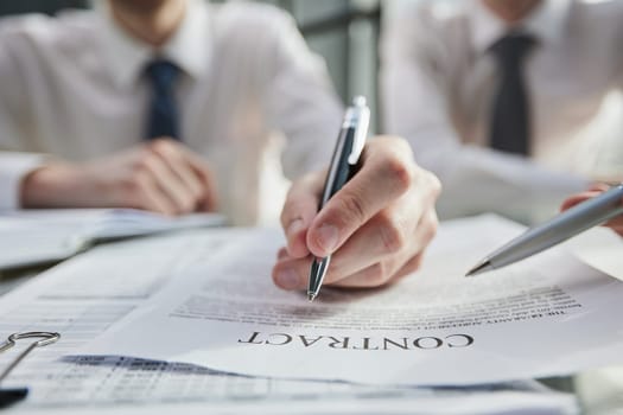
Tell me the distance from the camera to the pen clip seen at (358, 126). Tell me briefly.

About 49.7 cm.

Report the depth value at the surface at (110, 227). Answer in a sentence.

It's about 67.1 cm away.

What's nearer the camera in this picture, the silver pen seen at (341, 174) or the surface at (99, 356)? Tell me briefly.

The surface at (99, 356).

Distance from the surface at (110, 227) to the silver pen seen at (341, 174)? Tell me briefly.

Roughly 29.4 cm.

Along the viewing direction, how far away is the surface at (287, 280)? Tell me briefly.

Maybe 43.4 cm.

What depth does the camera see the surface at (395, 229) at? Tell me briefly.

Somewhere near 43.6 cm.

